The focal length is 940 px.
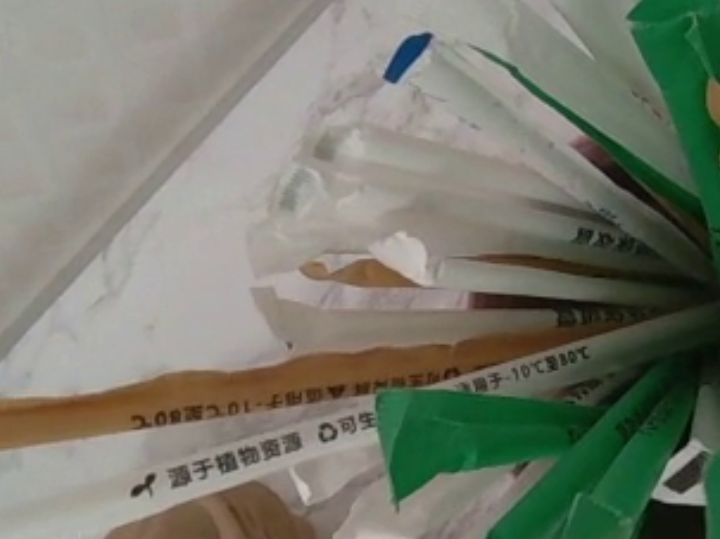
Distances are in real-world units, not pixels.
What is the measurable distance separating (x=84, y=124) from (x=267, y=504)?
24.4 cm

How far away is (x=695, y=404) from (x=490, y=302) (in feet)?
0.222

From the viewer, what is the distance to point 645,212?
202mm

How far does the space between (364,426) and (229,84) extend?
374 mm

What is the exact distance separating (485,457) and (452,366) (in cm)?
6.5

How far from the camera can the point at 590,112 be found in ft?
0.605

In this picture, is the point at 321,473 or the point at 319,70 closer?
the point at 321,473

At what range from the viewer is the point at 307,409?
0.640 ft

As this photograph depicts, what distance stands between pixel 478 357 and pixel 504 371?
0.011 meters

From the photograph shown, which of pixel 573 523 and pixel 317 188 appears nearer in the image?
pixel 573 523

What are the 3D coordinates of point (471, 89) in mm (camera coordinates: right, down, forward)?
(22, -35, 188)

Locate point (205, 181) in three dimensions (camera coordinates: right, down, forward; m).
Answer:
(-0.082, -0.046, 0.530)

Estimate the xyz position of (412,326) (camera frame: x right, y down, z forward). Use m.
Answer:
(0.012, 0.013, 0.209)

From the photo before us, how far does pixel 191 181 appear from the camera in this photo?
1.765 feet

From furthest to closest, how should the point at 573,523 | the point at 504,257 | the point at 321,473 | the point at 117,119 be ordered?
the point at 117,119
the point at 504,257
the point at 321,473
the point at 573,523

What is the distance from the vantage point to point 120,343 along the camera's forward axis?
1.814ft

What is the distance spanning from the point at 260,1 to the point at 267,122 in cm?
6.1

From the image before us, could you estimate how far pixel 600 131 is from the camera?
19.2 centimetres

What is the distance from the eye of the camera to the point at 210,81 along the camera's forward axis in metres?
0.534

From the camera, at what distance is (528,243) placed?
0.694 feet

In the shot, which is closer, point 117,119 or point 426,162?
point 426,162

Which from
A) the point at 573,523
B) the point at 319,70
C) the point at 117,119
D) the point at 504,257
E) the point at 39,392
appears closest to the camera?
the point at 573,523

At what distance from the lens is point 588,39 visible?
17.7 cm
